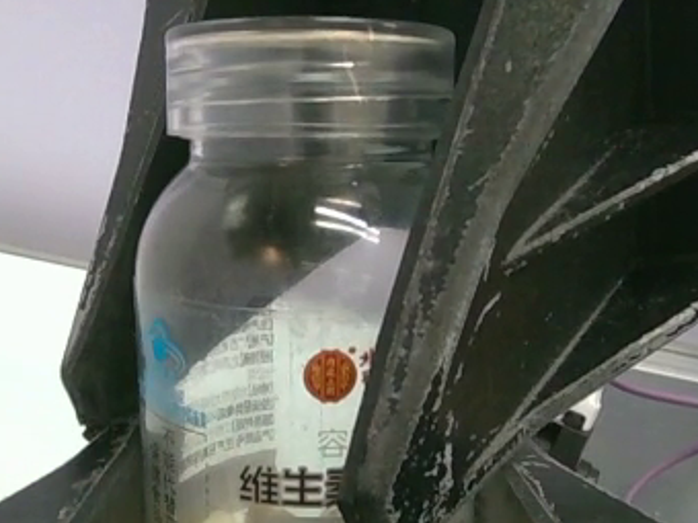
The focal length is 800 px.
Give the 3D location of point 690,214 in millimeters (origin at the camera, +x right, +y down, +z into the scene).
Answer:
(52, -7, 124)

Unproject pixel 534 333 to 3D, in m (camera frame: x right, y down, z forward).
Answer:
(0.025, 0.010, 0.107)

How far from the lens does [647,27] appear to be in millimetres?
118

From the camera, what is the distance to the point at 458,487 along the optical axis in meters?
0.100

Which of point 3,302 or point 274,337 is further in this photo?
point 3,302

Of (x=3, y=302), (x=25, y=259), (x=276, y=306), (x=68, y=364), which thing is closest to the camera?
(x=276, y=306)

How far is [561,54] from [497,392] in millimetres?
42

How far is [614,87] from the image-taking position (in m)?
0.114

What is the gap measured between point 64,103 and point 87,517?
2.497 ft

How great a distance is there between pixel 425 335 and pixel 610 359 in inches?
1.35

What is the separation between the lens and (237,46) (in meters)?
0.105

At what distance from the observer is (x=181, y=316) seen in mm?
109

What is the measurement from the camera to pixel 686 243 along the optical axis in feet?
0.415

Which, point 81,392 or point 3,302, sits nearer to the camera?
point 81,392

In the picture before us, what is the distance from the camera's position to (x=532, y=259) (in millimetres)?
103

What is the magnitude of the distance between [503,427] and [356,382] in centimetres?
2.0

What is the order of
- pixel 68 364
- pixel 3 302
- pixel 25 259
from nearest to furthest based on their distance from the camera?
1. pixel 68 364
2. pixel 3 302
3. pixel 25 259

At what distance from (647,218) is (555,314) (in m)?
0.029

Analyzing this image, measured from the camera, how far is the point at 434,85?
11.2 centimetres

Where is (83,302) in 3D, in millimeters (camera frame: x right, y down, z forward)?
(-43, 7, 129)

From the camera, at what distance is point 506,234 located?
3.82 inches

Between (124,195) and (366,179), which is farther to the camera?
(124,195)
